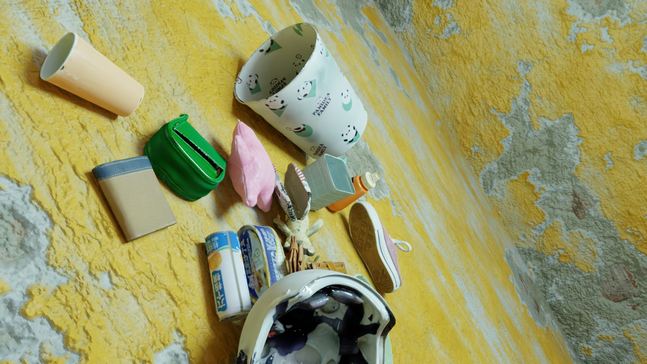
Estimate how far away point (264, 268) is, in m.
0.76
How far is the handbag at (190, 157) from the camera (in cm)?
77.6
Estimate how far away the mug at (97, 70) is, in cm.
68.1
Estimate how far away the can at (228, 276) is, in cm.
72.6
